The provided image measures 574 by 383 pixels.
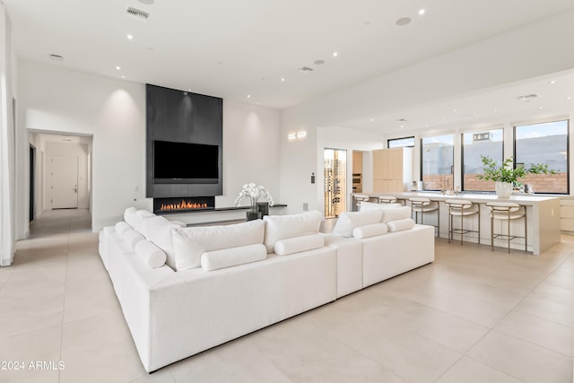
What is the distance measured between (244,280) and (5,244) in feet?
13.6

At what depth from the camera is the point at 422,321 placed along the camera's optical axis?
8.63 feet

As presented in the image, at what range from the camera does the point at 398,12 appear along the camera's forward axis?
4.21 metres

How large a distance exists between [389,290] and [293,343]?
159 cm

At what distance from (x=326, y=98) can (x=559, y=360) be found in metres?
7.29

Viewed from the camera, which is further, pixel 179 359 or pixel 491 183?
pixel 491 183

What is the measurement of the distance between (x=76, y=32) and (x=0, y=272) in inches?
155

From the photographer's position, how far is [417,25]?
4.55 m

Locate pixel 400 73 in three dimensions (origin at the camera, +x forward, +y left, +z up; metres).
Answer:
(6.29, -2.45, 2.54)

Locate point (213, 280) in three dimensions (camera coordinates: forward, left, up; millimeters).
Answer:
(2191, 550, -668)

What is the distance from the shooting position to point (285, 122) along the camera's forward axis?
388 inches

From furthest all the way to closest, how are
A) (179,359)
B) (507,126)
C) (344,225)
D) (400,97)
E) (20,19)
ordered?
(507,126) > (400,97) > (20,19) > (344,225) > (179,359)

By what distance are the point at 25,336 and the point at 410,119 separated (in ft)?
30.2

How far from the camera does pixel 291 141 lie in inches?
378

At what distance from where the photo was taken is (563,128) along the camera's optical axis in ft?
25.0

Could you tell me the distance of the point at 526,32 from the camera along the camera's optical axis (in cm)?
455

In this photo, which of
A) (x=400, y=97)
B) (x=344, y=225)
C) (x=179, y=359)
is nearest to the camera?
(x=179, y=359)

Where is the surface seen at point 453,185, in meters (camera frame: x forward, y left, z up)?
(9.57, -5.47, 0.21)

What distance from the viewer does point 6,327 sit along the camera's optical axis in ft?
8.13

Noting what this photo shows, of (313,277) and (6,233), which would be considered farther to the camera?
(6,233)

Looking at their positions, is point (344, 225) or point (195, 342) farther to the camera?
point (344, 225)

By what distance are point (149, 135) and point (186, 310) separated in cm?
662

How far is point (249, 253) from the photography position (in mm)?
2506
